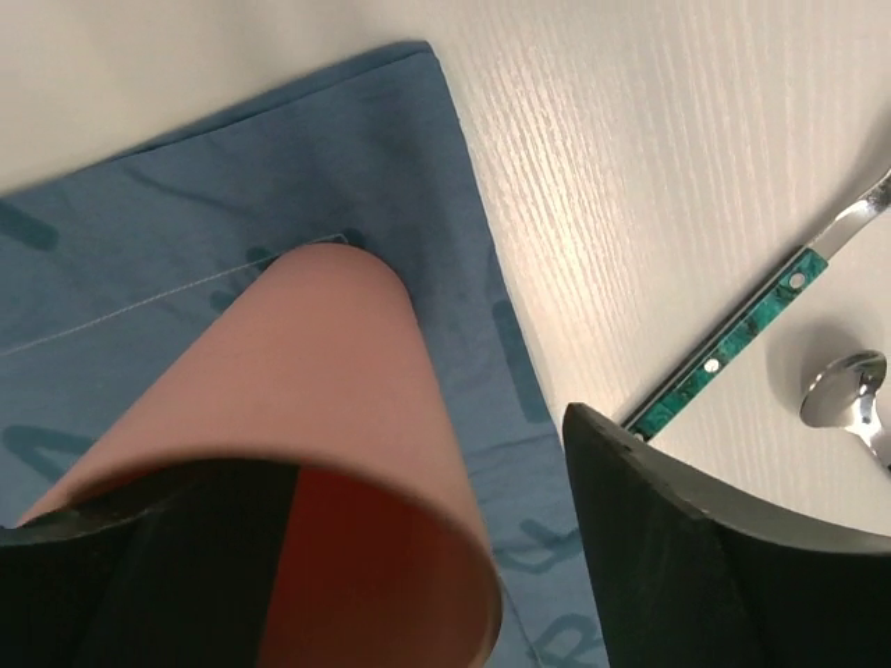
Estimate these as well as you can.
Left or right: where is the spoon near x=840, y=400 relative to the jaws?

The answer is right.

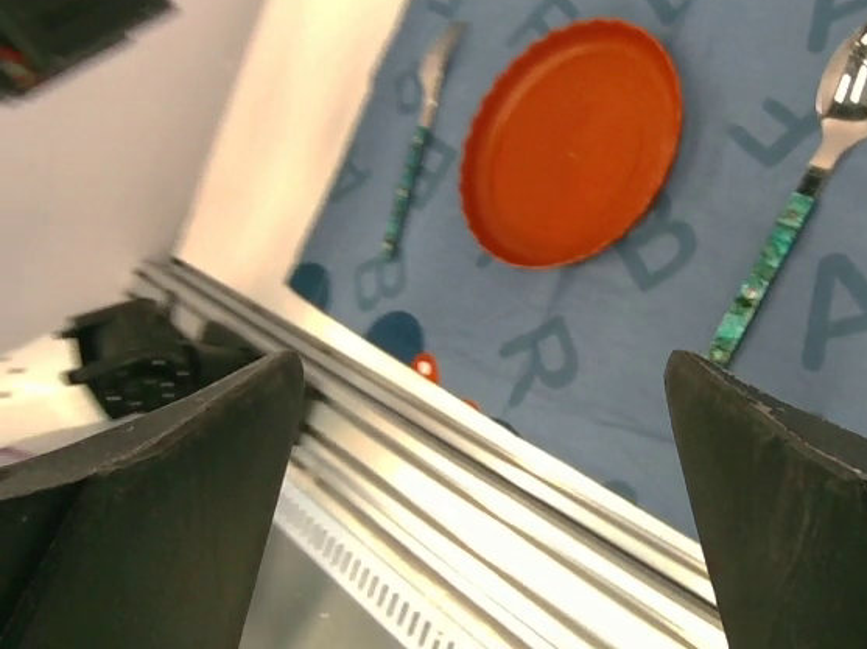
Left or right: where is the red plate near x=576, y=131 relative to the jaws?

The answer is right.

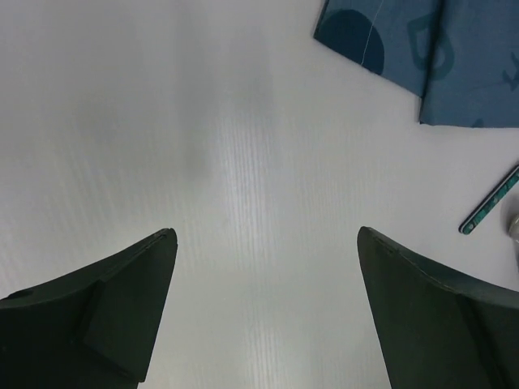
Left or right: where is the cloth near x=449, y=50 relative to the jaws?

The answer is right.

